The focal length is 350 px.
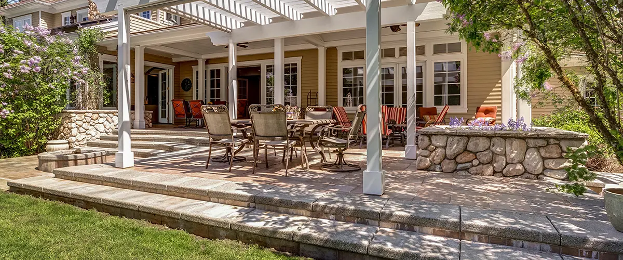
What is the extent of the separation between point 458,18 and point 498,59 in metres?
5.37

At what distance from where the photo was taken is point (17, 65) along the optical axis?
681 cm

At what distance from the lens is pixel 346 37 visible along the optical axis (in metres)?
8.56

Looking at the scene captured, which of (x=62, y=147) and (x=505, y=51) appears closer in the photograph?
(x=505, y=51)

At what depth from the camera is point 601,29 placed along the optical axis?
2496 mm

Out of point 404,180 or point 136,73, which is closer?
point 404,180

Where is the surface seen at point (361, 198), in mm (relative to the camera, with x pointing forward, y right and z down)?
(2971, 419, 577)

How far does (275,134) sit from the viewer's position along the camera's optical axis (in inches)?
166

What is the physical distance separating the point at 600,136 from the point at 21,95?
371 inches

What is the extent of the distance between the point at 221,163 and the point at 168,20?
28.4 ft

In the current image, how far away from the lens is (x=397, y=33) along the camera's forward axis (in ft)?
26.7

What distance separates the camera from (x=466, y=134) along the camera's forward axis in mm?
4152

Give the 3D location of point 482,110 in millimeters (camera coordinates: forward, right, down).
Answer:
(7566, 3671, -419)

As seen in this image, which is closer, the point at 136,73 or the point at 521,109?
the point at 521,109

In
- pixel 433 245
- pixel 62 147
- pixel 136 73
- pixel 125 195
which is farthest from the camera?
pixel 136 73

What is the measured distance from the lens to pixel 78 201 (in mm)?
3658

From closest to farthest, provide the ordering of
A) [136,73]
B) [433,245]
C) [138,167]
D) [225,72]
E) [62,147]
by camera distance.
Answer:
[433,245]
[138,167]
[62,147]
[136,73]
[225,72]

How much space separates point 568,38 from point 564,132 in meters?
1.14

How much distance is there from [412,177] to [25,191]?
4.49 metres

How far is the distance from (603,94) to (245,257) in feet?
10.3

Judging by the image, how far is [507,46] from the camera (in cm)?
586

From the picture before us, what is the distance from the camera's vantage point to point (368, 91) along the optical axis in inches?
127

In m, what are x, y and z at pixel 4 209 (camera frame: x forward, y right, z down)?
(3.34, -2.91, 0.76)
